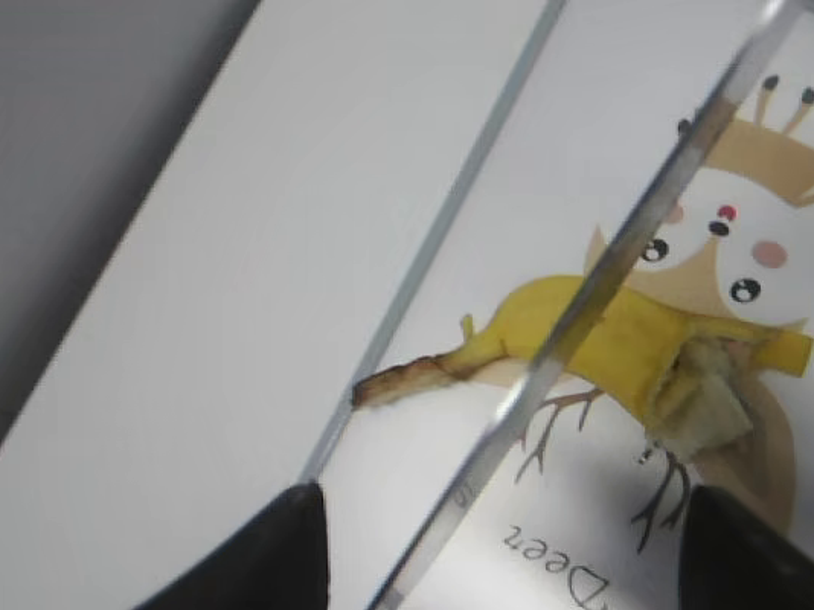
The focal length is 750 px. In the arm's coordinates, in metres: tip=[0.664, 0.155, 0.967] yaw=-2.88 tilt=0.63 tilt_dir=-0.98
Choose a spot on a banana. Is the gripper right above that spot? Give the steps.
Banana: at (669, 362)
Spot straight below the gripper: (600, 534)
Gap right in the image ≈ 0.029 m
Gap up in the image ≈ 0.062 m
Image right, in the arm's axes = (cos(yaw), sin(yaw)) = (cos(-2.88), sin(-2.88)) = (-0.966, -0.259)
Image up, in the arm's axes = (-sin(yaw), cos(yaw)) = (0.259, -0.966)
Move = gap right × image right + gap up × image up = 0.029 × (-0.966, -0.259) + 0.062 × (0.259, -0.966) = (-0.012, -0.067) m
Target = tip + move = (0.664, 0.155) + (-0.012, -0.067) = (0.652, 0.088) m
Length of the move = √((-0.012)² + (-0.067)²) = 0.068 m
Lined up (within 0.02 m)? 0.068 ≥ 0.02, so no
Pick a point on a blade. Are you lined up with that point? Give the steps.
Blade: at (723, 98)
Spot straight below the gripper: (600, 534)
Gap right in the image ≈ 0.054 m
Gap up in the image ≈ 0.175 m
Image right, in the arm's axes = (cos(yaw), sin(yaw)) = (cos(-2.88), sin(-2.88)) = (-0.966, -0.259)
Image up, in the arm's axes = (-sin(yaw), cos(yaw)) = (0.259, -0.966)
Move = gap right × image right + gap up × image up = 0.054 × (-0.966, -0.259) + 0.175 × (0.259, -0.966) = (-0.007, -0.183) m
Target = tip + move = (0.664, 0.155) + (-0.007, -0.183) = (0.657, -0.028) m
Length of the move = √((-0.007)² + (-0.183)²) = 0.183 m
Lined up (within 0.02 m)? 0.183 ≥ 0.02, so no
